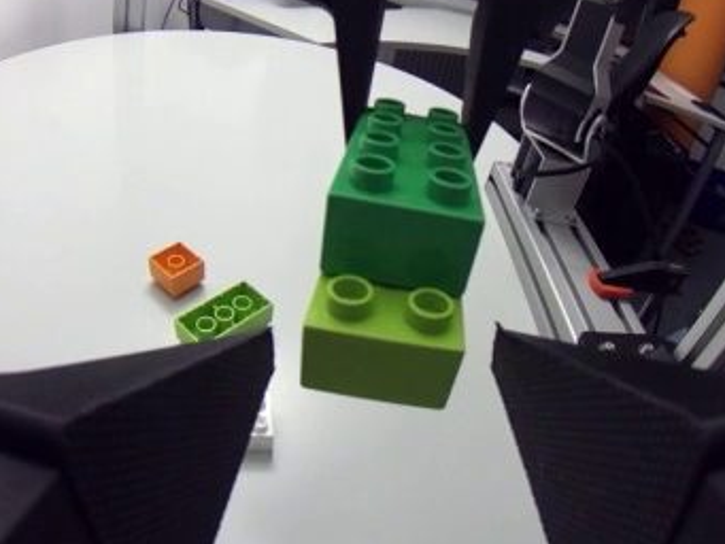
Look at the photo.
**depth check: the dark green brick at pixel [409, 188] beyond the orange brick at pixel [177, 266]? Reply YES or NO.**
NO

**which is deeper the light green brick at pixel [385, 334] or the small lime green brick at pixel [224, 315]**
The small lime green brick lies farther out.

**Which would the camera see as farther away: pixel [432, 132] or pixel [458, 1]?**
Looks like pixel [458, 1].

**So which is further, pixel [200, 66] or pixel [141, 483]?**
That's pixel [200, 66].

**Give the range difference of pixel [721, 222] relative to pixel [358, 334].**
2.058 m farther.

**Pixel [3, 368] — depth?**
Somewhere near 0.257 m.

